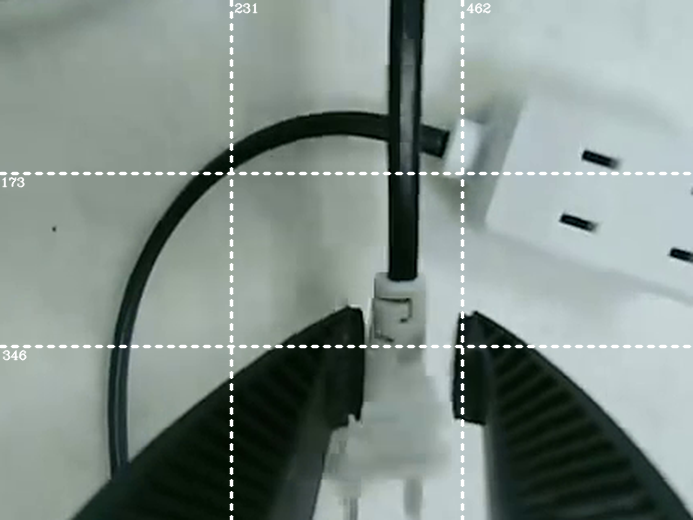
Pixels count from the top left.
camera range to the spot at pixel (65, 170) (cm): 14
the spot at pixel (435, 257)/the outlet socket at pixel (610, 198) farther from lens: spot at pixel (435, 257)
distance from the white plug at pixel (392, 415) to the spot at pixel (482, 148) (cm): 5
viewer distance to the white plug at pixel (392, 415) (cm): 13
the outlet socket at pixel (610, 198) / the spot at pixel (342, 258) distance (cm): 5
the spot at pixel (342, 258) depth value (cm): 15
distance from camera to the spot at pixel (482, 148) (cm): 14
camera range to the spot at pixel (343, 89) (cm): 14
